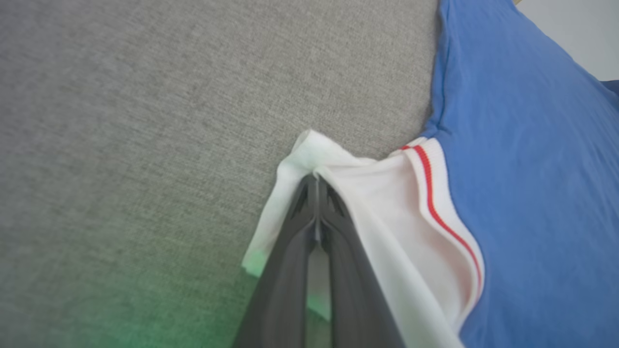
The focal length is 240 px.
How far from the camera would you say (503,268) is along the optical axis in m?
0.121

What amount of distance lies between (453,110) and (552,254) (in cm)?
10.8

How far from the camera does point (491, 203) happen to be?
13.0cm

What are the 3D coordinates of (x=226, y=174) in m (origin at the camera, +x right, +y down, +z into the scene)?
(-0.030, 0.003, 0.087)

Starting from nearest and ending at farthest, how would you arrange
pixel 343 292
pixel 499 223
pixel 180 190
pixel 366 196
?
pixel 343 292
pixel 180 190
pixel 366 196
pixel 499 223

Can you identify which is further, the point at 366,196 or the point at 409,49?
the point at 409,49

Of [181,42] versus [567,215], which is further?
[567,215]

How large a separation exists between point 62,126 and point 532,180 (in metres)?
0.238

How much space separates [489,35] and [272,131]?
0.186 m

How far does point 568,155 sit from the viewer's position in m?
0.162

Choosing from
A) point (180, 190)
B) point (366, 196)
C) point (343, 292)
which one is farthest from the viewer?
point (366, 196)

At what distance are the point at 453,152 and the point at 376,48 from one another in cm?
7.0

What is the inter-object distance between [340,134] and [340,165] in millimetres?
14

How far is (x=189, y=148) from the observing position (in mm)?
85

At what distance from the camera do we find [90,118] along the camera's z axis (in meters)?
0.078

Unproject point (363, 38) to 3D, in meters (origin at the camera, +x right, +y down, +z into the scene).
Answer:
(0.029, -0.067, 0.123)

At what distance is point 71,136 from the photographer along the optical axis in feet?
0.246

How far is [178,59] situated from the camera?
0.091 m

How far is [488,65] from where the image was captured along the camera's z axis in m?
0.161

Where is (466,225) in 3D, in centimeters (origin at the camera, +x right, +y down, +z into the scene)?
(8.0, 3.0, 11.8)

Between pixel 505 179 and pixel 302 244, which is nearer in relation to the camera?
pixel 302 244

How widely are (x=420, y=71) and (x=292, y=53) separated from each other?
73 mm

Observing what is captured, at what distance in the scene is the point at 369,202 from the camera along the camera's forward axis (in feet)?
0.342
